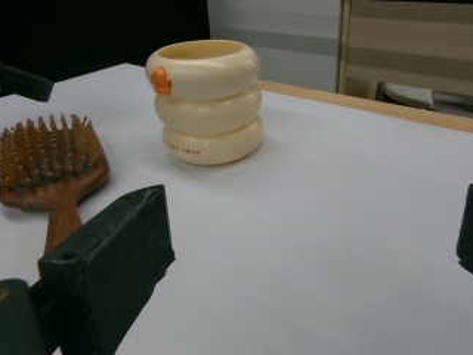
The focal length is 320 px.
From the image, the width of the cup at x=204, y=99 is estimated at 97 millimeters.
The depth of the hairbrush at x=49, y=166 is 271 millimeters.
The cup at x=204, y=99 has a depth from the camera of 275 millimeters.
